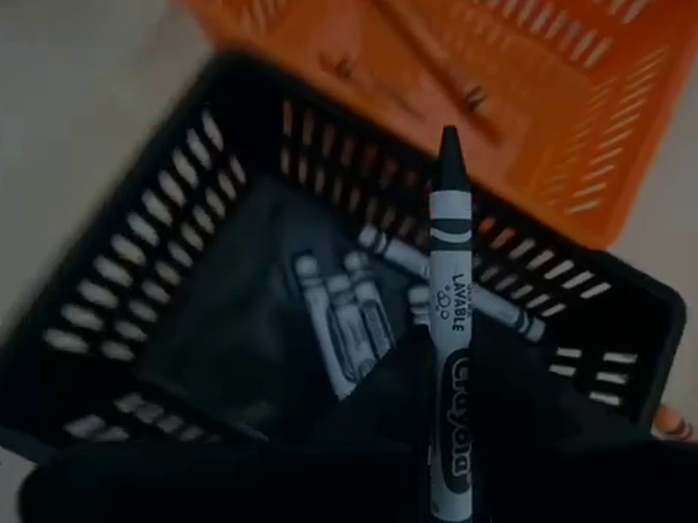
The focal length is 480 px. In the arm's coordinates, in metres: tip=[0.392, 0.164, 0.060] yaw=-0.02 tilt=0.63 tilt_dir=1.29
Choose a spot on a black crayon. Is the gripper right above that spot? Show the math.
Black crayon: pixel (451, 262)
Spot straight below the gripper: (397, 357)
Gap right in the picture ≈ -0.005 m, ignoring height (the point only appears right of the landing spot because of the viewpoint)
Gap up in the picture ≈ 0.014 m
Picture right, in the arm's axes = (cos(yaw), sin(yaw)) = (cos(-0.02), sin(-0.02)) = (1.000, -0.020)
Picture up, in the arm's axes = (-sin(yaw), cos(yaw)) = (0.020, 1.000)
Move = gap right · picture right + gap up · picture up = -0.005 · (1.000, -0.020) + 0.014 · (0.020, 1.000) = (-0.005, 0.014) m
Goal = tip + move = (0.392, 0.164) + (-0.005, 0.014) = (0.387, 0.178) m
Length of the move = √((-0.005)² + 0.014²) = 0.015 m
Lined up (within 0.02 m)? 0.015 < 0.02, so yes
